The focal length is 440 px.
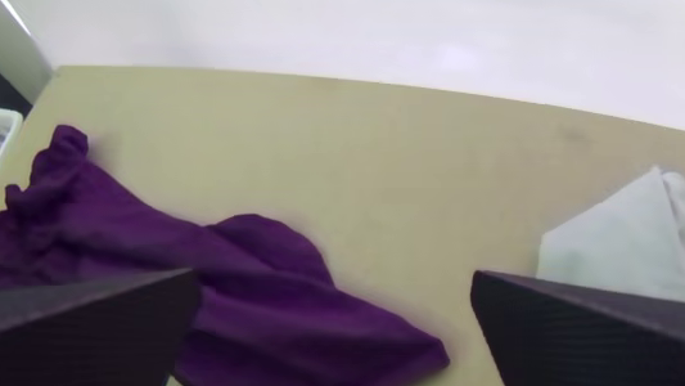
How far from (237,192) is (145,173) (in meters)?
0.148

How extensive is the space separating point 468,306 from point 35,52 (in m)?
1.325

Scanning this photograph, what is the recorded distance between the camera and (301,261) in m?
0.403

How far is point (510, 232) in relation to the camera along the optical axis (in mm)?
405

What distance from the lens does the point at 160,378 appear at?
3.25 inches

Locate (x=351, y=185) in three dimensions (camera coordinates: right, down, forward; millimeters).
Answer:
(9, -7, 467)

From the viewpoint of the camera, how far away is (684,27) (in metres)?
0.399

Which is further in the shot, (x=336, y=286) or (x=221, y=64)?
(x=221, y=64)

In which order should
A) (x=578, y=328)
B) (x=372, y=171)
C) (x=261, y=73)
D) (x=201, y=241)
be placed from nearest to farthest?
(x=578, y=328) → (x=201, y=241) → (x=372, y=171) → (x=261, y=73)

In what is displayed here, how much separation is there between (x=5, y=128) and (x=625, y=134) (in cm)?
109.2

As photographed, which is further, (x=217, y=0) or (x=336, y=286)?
(x=217, y=0)

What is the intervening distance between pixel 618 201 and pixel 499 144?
0.490 ft

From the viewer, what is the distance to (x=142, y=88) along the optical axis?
628 millimetres

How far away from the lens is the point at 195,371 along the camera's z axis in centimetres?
34.6

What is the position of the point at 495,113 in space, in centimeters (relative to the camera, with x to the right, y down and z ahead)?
(17.2, -8.7, 47.0)

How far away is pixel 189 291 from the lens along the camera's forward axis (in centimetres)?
9.8

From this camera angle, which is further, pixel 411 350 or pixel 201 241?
pixel 201 241

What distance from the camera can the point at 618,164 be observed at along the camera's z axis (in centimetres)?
40.6

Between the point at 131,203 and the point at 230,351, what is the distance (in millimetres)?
243

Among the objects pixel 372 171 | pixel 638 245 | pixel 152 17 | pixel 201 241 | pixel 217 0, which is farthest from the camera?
pixel 152 17

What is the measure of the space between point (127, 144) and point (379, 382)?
0.463m

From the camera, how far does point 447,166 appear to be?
0.453 metres

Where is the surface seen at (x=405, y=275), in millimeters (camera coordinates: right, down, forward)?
(59, 78, 409)
